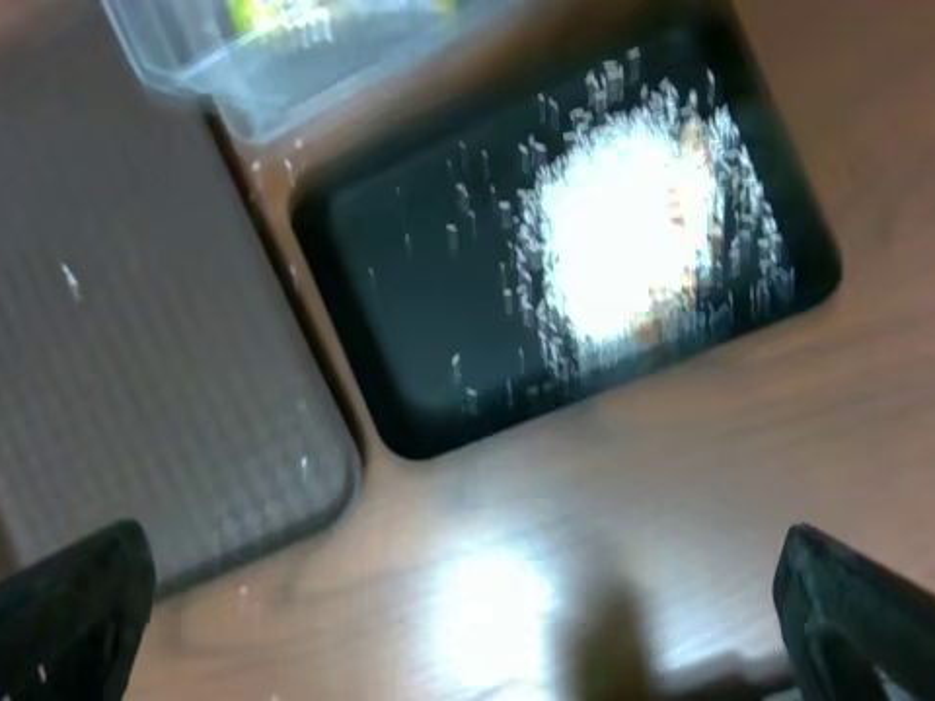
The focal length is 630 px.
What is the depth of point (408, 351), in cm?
40.8
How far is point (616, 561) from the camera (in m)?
0.39
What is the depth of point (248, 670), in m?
0.45
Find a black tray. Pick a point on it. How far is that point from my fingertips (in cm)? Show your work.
Where the fingertips would meet: at (454, 580), depth ≈ 9.5 cm
Black tray: at (443, 341), depth ≈ 40.3 cm
Forward = object depth - fingertip depth = 40.3 - 9.5 = 30.8 cm
Right of the fingertips ≈ -0.8 cm
Down from the fingertips ≈ -3.9 cm
Straight-line distance = √(forward² + right² + down²) = √(30.8² + (-0.8)² + (-3.9)²) = 31.1 cm
